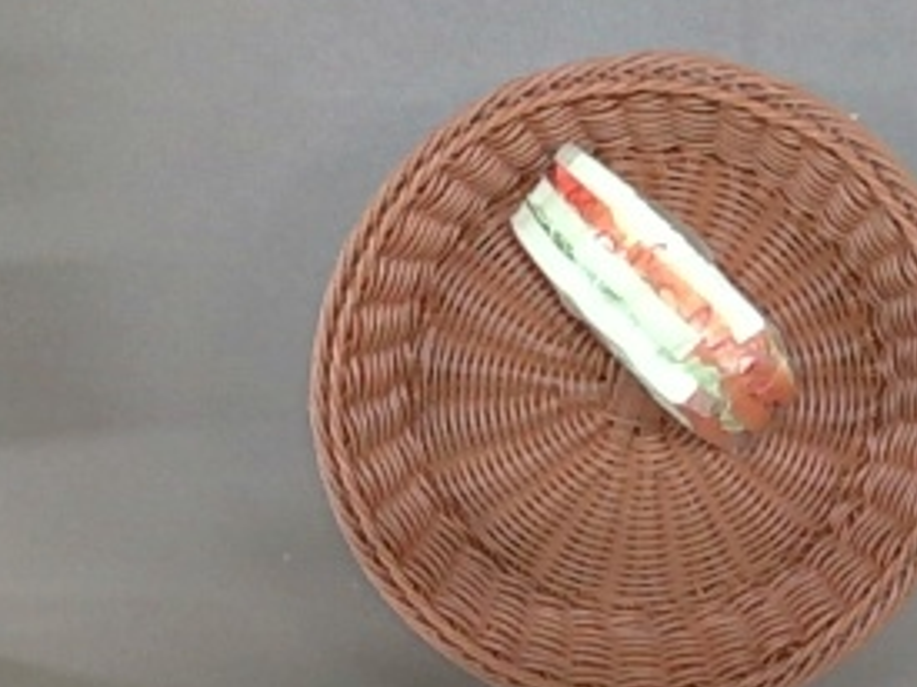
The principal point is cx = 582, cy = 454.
### Find the sandwich in the camera frame (x right, y down, z forward) and report its coordinates in centimetres.
(2.7, -6.4, 51.0)

